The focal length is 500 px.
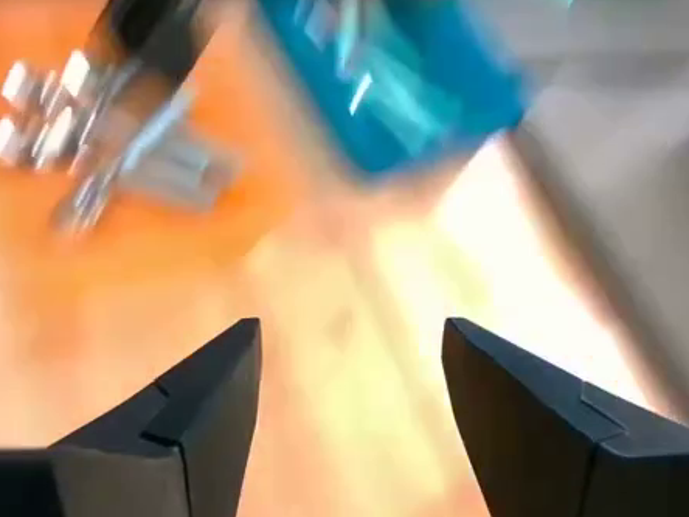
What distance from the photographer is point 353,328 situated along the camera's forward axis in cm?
39.6

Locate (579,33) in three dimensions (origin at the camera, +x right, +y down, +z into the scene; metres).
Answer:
(1.232, -1.182, 2.707)

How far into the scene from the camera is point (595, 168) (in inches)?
85.19

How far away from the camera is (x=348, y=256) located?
1.400 feet

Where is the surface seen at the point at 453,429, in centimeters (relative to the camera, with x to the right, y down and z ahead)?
(8.3, 13.0, 38.8)

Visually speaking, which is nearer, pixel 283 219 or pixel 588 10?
pixel 283 219

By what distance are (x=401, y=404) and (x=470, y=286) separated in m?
0.14

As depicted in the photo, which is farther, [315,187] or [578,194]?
[578,194]

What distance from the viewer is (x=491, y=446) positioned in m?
0.09

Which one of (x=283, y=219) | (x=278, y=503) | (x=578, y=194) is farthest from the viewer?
(x=578, y=194)

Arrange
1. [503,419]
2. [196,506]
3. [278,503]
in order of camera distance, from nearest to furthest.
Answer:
[196,506], [503,419], [278,503]

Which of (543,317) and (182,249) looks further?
(543,317)

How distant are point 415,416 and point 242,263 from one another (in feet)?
0.57

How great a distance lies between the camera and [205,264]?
14.64 inches

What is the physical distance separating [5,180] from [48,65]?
0.12 metres

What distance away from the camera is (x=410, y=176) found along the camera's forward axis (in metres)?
0.50

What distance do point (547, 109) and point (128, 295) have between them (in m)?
2.27

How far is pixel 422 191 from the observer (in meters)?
0.50

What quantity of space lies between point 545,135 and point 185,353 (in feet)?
6.94

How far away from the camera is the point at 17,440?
0.28 m

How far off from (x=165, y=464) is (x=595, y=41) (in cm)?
321.2

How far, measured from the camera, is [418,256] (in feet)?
1.50

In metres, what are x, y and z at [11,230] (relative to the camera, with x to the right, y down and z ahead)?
(-0.224, -0.019, 0.327)
